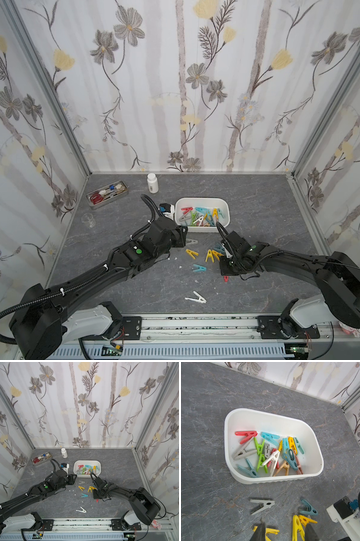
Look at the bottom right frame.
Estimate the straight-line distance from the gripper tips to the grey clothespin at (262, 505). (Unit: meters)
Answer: 0.180 m
